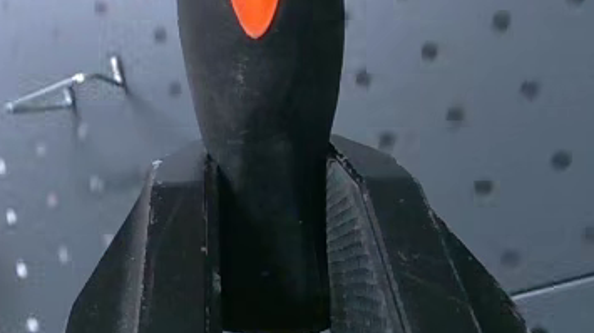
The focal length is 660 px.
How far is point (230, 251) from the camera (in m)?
0.091
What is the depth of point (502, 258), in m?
0.227
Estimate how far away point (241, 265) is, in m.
0.091
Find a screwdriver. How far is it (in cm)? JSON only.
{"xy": [258, 17], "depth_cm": 8.6}
